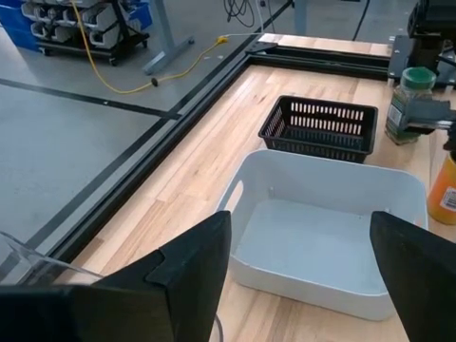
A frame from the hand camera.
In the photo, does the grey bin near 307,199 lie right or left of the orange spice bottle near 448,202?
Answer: left
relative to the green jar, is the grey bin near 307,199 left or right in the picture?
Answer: left
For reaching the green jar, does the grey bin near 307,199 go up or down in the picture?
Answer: up
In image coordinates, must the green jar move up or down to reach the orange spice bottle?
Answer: down
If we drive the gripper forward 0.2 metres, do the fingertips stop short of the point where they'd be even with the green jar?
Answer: yes
